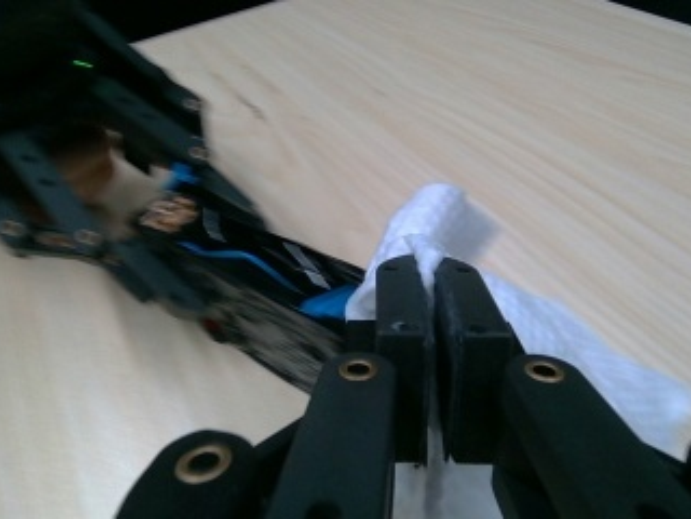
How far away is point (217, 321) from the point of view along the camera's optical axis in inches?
7.24

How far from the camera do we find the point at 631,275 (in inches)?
7.84

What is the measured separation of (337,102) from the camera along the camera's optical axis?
1.078 feet

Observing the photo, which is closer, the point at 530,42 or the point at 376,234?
the point at 376,234

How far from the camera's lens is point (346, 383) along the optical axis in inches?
2.56

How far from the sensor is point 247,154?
296mm

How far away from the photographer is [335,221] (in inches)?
9.64

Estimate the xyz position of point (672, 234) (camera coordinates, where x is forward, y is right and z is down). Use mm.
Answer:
(212, 155, -12)

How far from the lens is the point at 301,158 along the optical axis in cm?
28.6

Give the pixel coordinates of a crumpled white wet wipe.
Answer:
(437,221)

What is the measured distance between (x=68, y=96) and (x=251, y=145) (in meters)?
0.127

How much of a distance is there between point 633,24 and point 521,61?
11.6 cm

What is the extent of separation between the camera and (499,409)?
7.1cm

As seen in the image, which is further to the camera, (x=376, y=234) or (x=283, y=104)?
(x=283, y=104)

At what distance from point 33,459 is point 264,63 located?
0.313 m

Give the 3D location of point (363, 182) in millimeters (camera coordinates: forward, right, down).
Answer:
(264, 11, -43)

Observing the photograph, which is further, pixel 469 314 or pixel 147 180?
pixel 147 180

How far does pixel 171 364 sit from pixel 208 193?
74 millimetres
